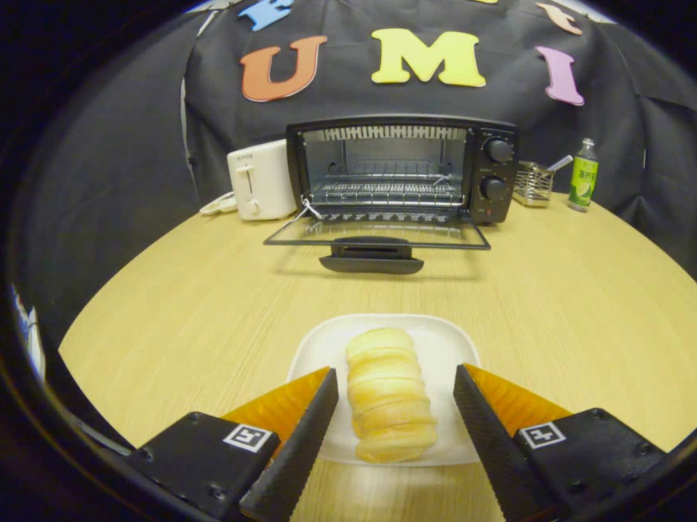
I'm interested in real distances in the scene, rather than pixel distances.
How much distance lies between point (x=497, y=408) and point (x=258, y=376), point to point? 16.4 cm
Report the depth value at point (x=258, y=376). 17.4 cm
I want to know how far point (x=513, y=373) is from the camera. 14.5 cm
Looking at this photo, what's the depth of point (x=497, y=408)? 7.9 cm
Can you tell how far point (x=608, y=197) is from the camera? 57.6 cm
Is point (x=368, y=416) farther from the camera than point (x=224, y=196), or is it the other way around? point (x=224, y=196)
Tell me the distance from the camera to point (x=302, y=92). 63.3 cm
